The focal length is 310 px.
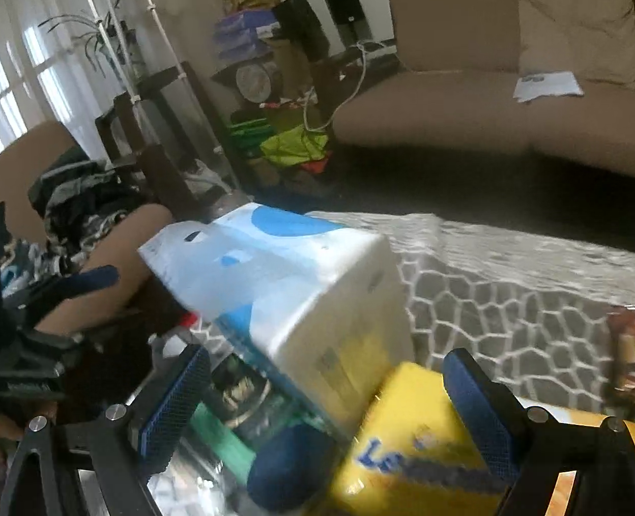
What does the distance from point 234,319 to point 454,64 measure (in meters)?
1.295

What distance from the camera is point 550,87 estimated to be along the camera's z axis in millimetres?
608

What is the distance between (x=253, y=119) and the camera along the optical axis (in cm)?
152.0

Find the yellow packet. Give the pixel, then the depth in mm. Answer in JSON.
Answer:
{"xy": [414, 471], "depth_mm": 148}

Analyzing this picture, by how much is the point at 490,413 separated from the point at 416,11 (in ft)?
4.713

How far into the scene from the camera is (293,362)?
0.457ft

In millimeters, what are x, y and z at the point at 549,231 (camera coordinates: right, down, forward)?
(662, -78, 718)

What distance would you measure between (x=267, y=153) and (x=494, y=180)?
2.989ft

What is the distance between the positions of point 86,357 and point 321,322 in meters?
0.132

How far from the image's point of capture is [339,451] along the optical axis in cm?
18.0

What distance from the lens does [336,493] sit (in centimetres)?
15.4

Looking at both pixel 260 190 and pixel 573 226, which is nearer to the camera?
pixel 573 226

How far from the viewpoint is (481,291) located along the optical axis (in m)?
0.294

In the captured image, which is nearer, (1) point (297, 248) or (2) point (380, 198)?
(1) point (297, 248)

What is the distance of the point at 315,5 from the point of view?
125.9 cm

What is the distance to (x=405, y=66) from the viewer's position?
113.4 cm

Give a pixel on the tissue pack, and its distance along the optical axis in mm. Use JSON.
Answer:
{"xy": [303, 289], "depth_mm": 144}

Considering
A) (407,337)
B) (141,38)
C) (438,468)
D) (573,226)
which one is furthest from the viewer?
(141,38)

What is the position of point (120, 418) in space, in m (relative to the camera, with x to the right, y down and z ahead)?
(-0.056, 0.045, 0.067)
